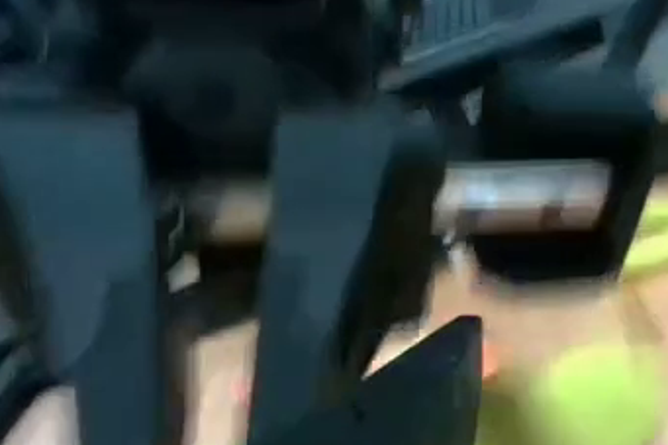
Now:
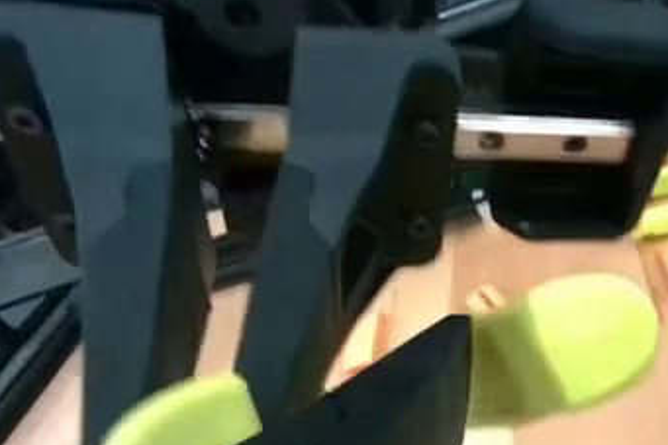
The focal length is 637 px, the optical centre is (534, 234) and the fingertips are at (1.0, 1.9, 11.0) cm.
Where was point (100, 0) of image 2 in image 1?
[69, 100]
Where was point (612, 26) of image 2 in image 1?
[582, 103]
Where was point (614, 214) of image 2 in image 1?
[592, 268]
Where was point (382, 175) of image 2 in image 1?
[369, 256]
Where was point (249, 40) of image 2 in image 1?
[223, 124]
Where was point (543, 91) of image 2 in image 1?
[517, 152]
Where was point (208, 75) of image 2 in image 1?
[179, 154]
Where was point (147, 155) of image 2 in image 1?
[127, 254]
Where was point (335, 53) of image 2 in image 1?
[317, 141]
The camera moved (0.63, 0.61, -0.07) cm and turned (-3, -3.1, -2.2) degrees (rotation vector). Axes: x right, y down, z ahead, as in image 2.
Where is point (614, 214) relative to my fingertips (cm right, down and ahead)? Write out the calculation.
Same point in image 1: (592, 268)
Lens distortion: small
Corrected for the turn = (592, 268) rotated by (3, 3.1, 2.2) degrees = (626, 238)
Shift in y = 238 - 214 = 24 px
Pixels from centre = 238 - 234 = 4 px
Depth = (focal length * move down - pixels from centre * move ahead) / shift = (637 * 0.61 - 4 * (-0.07)) / 24 = (388.57 - (-0.28)) / 24 = 388.85 / 24 = 16.2 cm
Right of the camera = (x - centre x) * depth / focal length = (614 - 534) * 16.2 / 637 = 2.0 cm
Down from the camera = (y - centre y) * depth / focal length = (214 - 234) * 16.2 / 637 = -0.5 cm
From the fingertips = (right, down, depth) - fingertips = (2.0, -0.5, 16.2) - (1.0, 1.9, 11.0) = (1.0, -2.4, 5.2) cm
Would the fingertips close on that exact spot? no
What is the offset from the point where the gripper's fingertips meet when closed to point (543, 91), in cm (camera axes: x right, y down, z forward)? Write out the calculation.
Same point in image 1: (517, 152)
Lens distortion: small
Corrected for the turn = (517, 152) rotated by (3, 3.1, 2.2) degrees = (555, 118)
Shift in y = 118 - 91 = 27 px
Pixels from centre = 118 - 234 = -116 px
Depth = (focal length * move down - pixels from centre * move ahead) / shift = (637 * 0.61 - (-116) * (-0.07)) / 27 = (388.57 - 8.12) / 27 = 380.45 / 27 = 14.1 cm
Right of the camera = (x - centre x) * depth / focal length = (543 - 534) * 14.1 / 637 = 0.2 cm
Down from the camera = (y - centre y) * depth / focal length = (91 - 234) * 14.1 / 637 = -3.2 cm
From the fingertips = (right, down, depth) - fingertips = (0.2, -3.2, 14.1) - (1.0, 1.9, 11.0) = (-0.8, -5.1, 3.1) cm
Would the fingertips close on that exact spot? no
